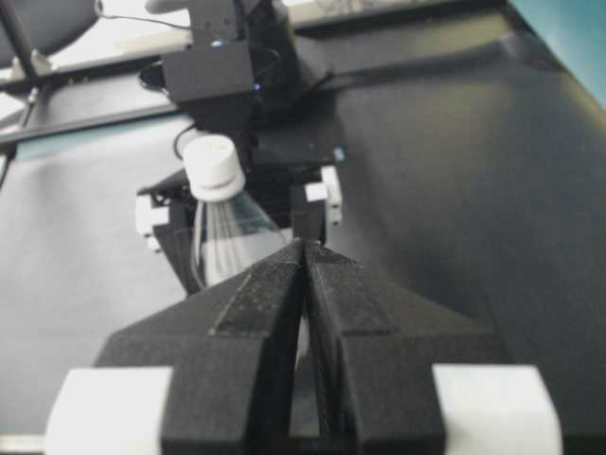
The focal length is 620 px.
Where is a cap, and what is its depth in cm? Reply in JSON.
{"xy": [215, 168], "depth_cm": 35.5}
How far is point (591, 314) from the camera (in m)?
0.48
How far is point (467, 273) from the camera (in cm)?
52.7
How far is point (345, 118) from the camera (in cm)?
73.4
